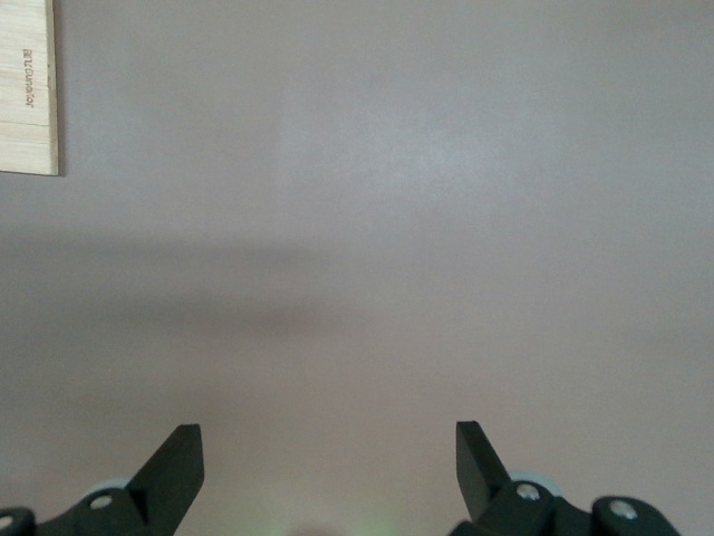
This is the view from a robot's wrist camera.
<question>how about the spot at [89, 130], is it farther than 90 centimetres from the camera</question>
<answer>No</answer>
<question>How far apart are the spot at [177, 329] and the spot at [38, 108] in real space, point to point? Say it as you would aloud.</question>
<answer>Thirty-four centimetres</answer>
<question>Check: the spot at [45, 168] nearer than 80 centimetres to camera?</question>
<answer>Yes</answer>
